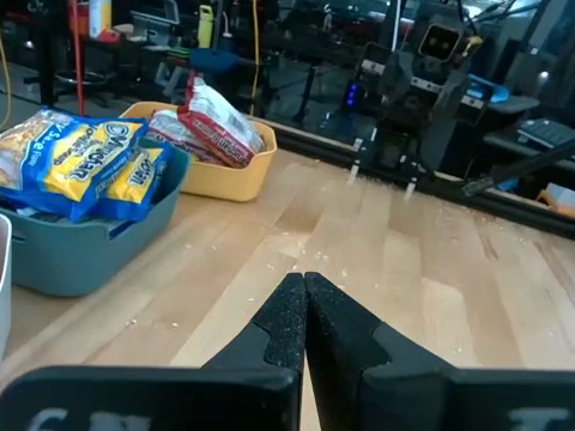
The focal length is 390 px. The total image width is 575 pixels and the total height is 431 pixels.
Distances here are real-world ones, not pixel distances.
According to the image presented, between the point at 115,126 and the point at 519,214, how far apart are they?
0.688 metres

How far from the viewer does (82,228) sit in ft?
0.860

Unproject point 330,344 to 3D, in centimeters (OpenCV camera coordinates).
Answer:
(0.8, 2.5, 7.5)

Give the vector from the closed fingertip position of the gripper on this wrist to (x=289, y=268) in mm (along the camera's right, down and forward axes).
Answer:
(-2, 38, 312)

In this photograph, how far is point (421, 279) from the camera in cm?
46.9

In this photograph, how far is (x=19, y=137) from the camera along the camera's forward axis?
1.000ft

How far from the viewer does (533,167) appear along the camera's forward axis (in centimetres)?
68.7

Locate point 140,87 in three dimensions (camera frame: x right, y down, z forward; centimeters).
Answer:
(-128.2, -111.1, 330.6)

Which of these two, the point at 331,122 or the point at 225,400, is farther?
the point at 331,122

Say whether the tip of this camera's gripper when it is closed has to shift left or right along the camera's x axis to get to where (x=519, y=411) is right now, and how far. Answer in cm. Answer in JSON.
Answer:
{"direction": "right", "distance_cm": 1.8}

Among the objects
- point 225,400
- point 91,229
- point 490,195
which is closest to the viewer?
point 225,400

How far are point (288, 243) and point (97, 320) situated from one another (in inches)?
9.12

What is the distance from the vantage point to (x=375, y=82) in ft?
1.848

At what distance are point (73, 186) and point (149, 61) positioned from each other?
194.7 cm

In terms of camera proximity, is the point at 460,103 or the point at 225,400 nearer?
the point at 225,400

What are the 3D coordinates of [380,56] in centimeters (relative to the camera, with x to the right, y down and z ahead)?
(12.9, -22.2, 55.2)

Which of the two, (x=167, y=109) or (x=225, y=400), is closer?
(x=225, y=400)

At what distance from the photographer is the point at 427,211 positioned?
2.183 ft

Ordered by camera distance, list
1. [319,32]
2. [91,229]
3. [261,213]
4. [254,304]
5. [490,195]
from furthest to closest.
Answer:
1. [319,32]
2. [490,195]
3. [261,213]
4. [254,304]
5. [91,229]

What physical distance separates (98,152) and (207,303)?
161mm

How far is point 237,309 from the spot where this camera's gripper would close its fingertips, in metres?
0.251

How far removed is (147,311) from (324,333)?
0.275 metres

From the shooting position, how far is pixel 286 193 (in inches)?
23.24

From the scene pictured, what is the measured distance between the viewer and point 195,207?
0.485m

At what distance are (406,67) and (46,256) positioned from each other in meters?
0.471

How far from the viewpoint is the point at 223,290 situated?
0.364 metres

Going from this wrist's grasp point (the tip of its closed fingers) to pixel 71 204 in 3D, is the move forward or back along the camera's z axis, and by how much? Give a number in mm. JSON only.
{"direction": "forward", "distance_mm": 170}
